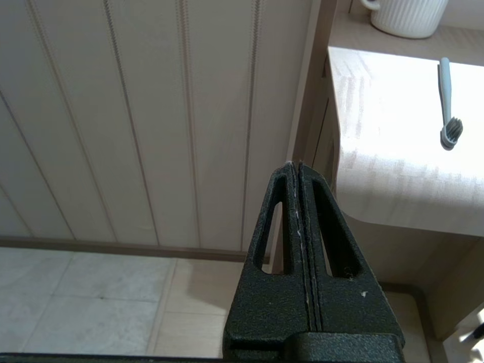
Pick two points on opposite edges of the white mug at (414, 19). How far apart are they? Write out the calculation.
True size ≈ 8.8 cm
Endpoints: (370, 19), (440, 19)
Apparent size = 440 − 370 = 70 px
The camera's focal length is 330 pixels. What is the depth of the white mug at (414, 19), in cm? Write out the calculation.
Depth = focal length × true size / apparent size = 330 × 8.8 / 70 = 41.5 cm
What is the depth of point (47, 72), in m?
0.64
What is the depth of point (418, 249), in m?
0.91
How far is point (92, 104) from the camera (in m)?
0.69
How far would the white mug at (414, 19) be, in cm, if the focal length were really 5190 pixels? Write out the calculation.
Depth = focal length × true size / apparent size = 5190 × 8.8 / 70 = 652.5 cm
